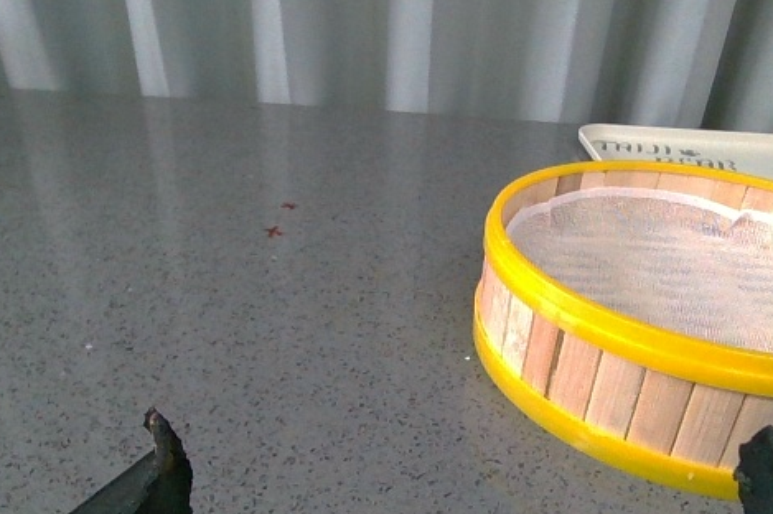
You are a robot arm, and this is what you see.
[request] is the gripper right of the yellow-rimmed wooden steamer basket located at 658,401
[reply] No.
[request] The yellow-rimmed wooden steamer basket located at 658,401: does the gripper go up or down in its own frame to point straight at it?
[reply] Down.
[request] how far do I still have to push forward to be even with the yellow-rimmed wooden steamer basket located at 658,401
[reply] 12.8 centimetres.
